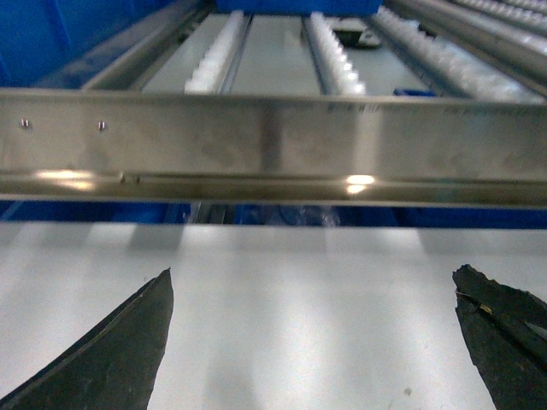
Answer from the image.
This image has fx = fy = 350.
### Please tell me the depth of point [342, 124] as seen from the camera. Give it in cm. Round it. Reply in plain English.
Point [342, 124] lies at roughly 25 cm from the camera.

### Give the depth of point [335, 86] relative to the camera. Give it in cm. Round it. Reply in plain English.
From where the picture was taken, point [335, 86] is about 37 cm away.

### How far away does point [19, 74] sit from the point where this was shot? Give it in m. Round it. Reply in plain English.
The camera sees point [19, 74] at a depth of 0.28 m.

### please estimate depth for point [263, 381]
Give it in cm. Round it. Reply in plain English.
The depth of point [263, 381] is 28 cm.

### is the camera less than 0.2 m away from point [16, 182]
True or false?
False.

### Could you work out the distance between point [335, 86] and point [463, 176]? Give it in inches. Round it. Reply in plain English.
As the crow flies, point [335, 86] to point [463, 176] is 7 in.

